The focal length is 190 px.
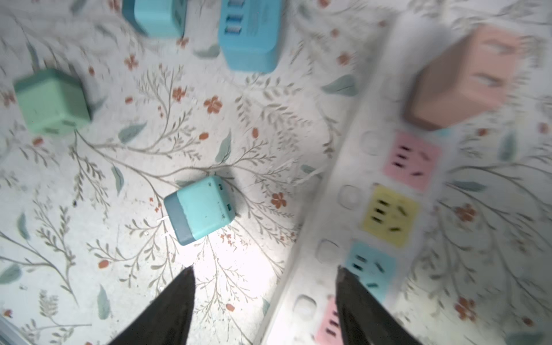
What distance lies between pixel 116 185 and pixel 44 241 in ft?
0.288

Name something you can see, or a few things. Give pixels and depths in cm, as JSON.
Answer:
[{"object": "floral table", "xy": [209, 125], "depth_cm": 18.5}, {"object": "teal plug", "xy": [198, 209], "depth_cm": 15.5}, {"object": "white power strip", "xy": [352, 209], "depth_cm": 14.4}, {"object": "pink plug", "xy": [466, 78], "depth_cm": 9.9}, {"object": "green plug", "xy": [52, 101], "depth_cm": 16.8}]

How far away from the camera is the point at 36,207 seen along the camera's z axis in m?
0.190

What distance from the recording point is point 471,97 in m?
0.100

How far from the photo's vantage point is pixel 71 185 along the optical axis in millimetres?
190

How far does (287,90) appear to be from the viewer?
7.18 inches

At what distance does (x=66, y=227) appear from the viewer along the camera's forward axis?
18.7cm

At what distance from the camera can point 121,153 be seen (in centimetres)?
18.9

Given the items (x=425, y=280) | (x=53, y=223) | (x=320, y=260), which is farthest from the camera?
(x=53, y=223)

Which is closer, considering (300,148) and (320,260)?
(320,260)

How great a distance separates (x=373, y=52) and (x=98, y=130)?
0.897 ft

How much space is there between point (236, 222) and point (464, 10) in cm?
27.7

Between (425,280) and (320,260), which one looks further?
(425,280)

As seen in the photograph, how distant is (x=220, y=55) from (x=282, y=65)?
6.1 cm

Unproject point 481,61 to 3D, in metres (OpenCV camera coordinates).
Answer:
(0.111, -0.051, 0.099)

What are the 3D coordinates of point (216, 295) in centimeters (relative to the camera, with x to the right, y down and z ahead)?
(-4.5, 10.9, 17.6)

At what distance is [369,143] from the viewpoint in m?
0.146

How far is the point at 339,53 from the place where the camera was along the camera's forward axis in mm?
181
